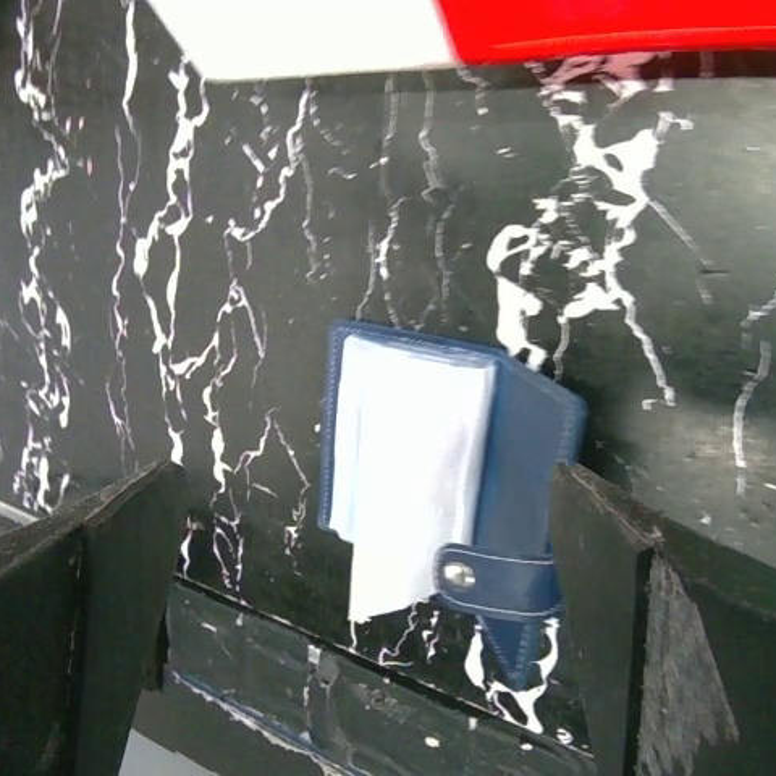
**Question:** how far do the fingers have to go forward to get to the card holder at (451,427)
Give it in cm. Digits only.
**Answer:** 9.2

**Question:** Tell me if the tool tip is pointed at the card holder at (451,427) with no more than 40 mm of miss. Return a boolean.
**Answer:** False

